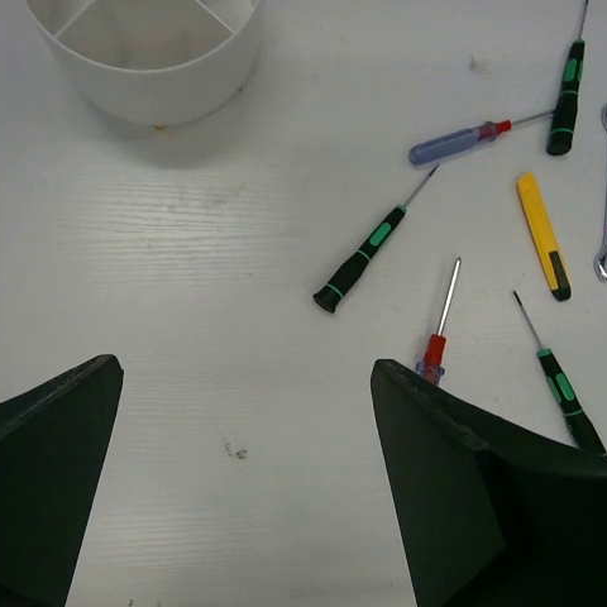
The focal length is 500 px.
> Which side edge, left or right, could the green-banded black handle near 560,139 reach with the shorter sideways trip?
Right
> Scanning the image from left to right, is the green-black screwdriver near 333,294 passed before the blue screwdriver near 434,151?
Yes
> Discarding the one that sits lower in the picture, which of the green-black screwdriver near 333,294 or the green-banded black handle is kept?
The green-banded black handle
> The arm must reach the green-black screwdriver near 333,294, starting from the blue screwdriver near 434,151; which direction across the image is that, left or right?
Left
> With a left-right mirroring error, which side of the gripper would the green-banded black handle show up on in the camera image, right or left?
Left
